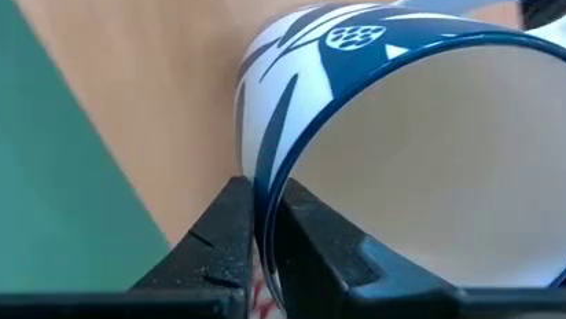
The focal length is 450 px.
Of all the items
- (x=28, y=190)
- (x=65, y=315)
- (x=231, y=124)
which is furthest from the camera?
(x=28, y=190)

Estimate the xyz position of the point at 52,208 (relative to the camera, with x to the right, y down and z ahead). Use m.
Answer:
(-0.131, 0.028, 0.241)

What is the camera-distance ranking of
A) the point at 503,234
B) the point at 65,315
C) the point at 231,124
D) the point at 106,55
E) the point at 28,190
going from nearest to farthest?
the point at 65,315 → the point at 503,234 → the point at 106,55 → the point at 231,124 → the point at 28,190

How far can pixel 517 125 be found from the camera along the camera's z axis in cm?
12.7

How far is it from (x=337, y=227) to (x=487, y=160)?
0.07m

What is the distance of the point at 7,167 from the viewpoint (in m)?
0.22

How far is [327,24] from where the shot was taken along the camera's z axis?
0.429 feet

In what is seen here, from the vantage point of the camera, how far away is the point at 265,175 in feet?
0.33

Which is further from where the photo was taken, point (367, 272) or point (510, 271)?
point (510, 271)

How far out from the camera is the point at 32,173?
0.751ft

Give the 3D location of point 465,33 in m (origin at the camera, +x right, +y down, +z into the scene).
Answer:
(0.039, -0.028, 0.100)

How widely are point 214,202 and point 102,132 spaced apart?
12.1cm

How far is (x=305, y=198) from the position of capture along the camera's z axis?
94 millimetres

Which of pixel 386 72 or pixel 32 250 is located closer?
pixel 386 72

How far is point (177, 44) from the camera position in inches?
7.09

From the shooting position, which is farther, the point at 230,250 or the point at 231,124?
the point at 231,124

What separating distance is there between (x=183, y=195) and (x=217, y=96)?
0.06m

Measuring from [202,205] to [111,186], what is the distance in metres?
0.06

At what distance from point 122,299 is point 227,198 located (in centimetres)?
5.6

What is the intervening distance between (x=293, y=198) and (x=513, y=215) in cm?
7.8

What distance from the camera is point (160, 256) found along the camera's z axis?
277 mm

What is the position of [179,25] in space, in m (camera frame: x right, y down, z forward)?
(-0.043, -0.055, 0.177)

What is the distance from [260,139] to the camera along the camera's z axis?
0.361 ft
